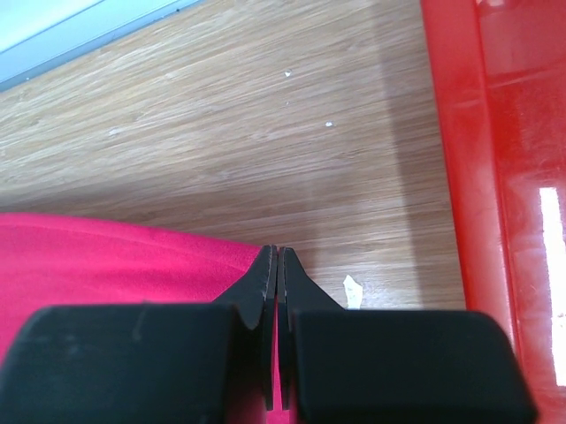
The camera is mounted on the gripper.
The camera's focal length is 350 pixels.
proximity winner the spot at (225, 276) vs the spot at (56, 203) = The spot at (225, 276).
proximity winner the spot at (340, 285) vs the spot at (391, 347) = The spot at (391, 347).
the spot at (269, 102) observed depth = 203 millimeters.
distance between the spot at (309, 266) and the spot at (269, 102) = 100 millimeters.
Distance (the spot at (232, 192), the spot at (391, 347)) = 196 millimeters.
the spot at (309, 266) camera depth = 212 millimeters.
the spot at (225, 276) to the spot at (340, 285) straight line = 68 millimeters.
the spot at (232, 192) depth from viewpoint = 222 millimeters.
